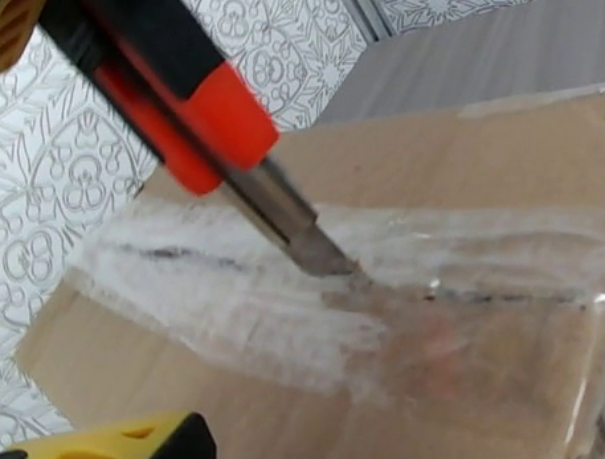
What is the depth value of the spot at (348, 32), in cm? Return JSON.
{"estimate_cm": 70.1}
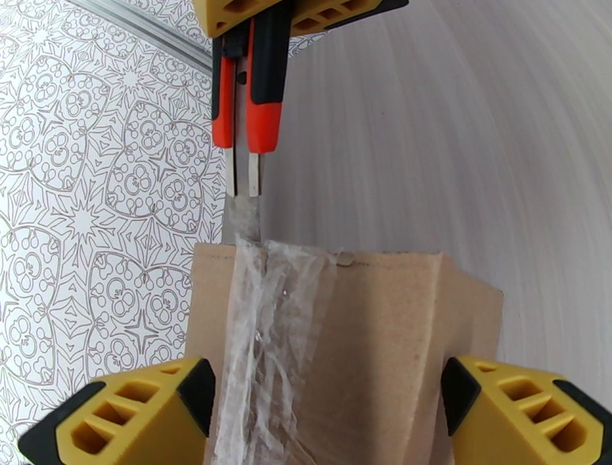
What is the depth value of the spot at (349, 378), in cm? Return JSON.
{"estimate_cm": 9.4}
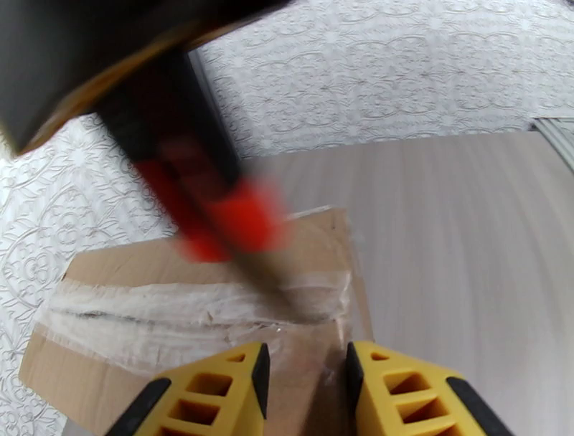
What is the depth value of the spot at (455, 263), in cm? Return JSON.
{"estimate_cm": 29.8}
